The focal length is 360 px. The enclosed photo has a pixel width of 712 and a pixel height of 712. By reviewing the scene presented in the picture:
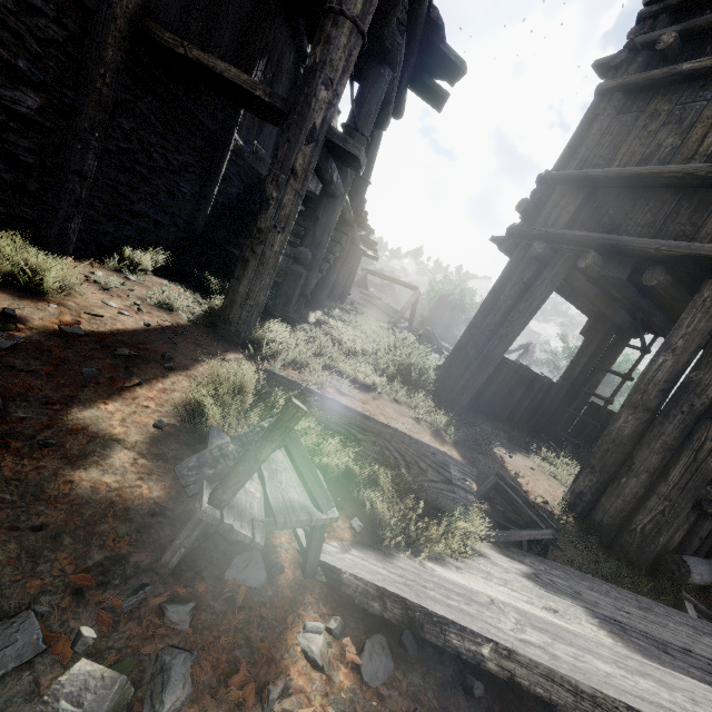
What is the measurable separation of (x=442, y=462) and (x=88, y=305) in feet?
10.6

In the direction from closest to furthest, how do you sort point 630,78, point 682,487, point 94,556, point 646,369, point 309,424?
point 94,556 → point 309,424 → point 682,487 → point 646,369 → point 630,78

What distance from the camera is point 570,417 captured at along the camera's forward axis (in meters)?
7.48

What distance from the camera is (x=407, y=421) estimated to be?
4219 mm

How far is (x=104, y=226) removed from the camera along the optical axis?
4.34 metres

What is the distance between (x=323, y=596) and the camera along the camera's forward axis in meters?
1.49

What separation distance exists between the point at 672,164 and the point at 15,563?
6373 mm

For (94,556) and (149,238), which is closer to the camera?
(94,556)

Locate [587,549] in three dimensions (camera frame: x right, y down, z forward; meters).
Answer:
(1.99, 1.66, 3.06)

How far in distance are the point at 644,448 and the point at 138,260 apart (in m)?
6.30

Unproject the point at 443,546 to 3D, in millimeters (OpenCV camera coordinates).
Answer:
(515, 1124, 2098)

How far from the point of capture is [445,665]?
1.45 metres

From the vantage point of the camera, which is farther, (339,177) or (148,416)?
(339,177)

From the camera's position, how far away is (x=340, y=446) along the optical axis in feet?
7.95

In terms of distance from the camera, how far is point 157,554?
133 cm

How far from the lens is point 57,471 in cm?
146

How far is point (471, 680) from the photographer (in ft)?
4.49

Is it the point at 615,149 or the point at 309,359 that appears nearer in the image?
the point at 309,359

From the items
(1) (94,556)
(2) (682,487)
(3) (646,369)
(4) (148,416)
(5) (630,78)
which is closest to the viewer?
(1) (94,556)

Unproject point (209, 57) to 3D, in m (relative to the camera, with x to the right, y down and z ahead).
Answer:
(-1.48, -3.03, 3.61)

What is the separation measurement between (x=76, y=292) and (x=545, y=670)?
13.5 ft

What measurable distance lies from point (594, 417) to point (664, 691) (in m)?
6.36

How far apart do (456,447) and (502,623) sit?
2.84 metres
